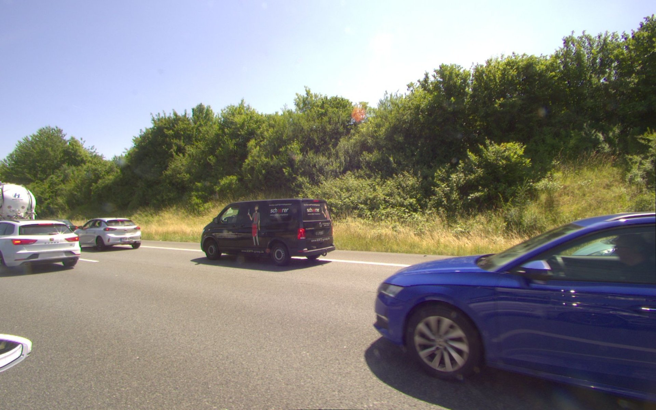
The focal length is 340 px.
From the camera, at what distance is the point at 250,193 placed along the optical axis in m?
29.3

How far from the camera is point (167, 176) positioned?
3418cm

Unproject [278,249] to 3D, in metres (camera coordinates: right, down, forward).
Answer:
(-1.45, 1.08, 9.82)

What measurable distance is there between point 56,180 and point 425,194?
5474 cm

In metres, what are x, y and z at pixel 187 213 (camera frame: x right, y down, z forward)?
(-12.48, 0.16, 29.64)

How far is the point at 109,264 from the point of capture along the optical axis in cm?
1043

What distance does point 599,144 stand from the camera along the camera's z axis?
1825 centimetres

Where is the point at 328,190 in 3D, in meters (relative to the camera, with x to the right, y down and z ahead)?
(0.02, -1.32, 22.09)

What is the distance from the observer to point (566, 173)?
17160mm

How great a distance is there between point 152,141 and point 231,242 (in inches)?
1226

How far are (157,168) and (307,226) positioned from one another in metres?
30.5

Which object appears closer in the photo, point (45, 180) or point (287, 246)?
point (287, 246)

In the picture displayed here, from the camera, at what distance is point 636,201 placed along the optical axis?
12.3 meters

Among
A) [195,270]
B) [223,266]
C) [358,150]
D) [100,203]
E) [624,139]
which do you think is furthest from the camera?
[100,203]

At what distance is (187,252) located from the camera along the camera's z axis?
1394 centimetres

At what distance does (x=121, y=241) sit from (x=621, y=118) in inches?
1078

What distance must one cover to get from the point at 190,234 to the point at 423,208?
46.9ft

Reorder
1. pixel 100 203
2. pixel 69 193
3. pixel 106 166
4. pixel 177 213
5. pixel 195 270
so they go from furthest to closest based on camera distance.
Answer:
1. pixel 69 193
2. pixel 106 166
3. pixel 100 203
4. pixel 177 213
5. pixel 195 270

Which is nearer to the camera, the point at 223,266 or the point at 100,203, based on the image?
the point at 223,266

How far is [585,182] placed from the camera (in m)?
15.7

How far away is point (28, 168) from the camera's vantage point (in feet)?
167

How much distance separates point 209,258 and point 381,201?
1049cm

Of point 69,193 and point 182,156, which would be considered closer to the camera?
point 182,156
